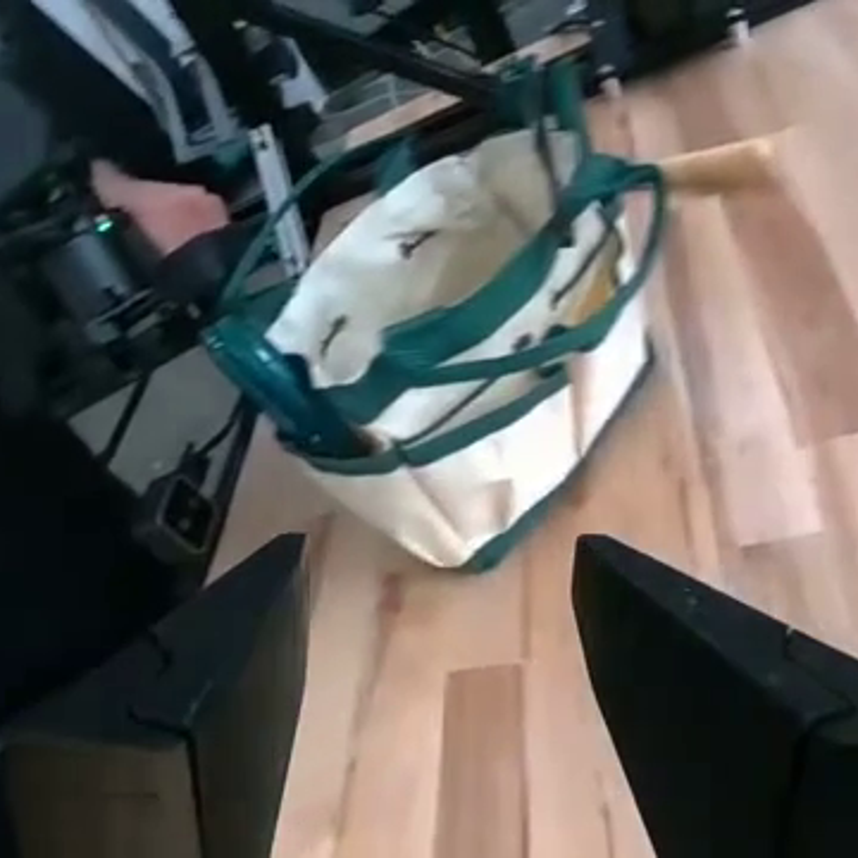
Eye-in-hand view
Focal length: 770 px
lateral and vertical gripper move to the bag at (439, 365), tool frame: right: 1.3cm, down: 3.0cm
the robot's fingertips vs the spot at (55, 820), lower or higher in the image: higher
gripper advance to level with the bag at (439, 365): 20.8cm
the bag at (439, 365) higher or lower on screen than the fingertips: higher
